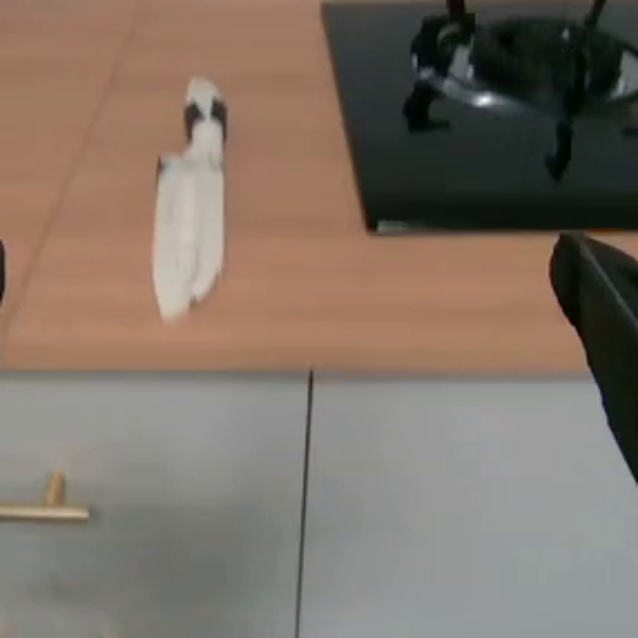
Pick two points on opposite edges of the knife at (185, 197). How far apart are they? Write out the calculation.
Physical size ≈ 3.8 cm
Edges: (158, 197), (225, 199)
Size in the image = √((225 − 158)² + (199 − 197)²) = 67 px
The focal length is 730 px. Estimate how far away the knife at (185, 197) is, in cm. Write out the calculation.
Depth = focal length × physical size / size in the image = 730 × 3.8 / 67 = 41.4 cm
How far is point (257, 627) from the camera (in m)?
0.636
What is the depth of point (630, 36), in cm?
58.6
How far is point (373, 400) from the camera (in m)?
0.421
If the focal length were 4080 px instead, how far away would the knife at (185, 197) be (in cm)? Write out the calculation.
Depth = focal length × physical size / size in the image = 4080 × 3.8 / 67 = 231.4 cm
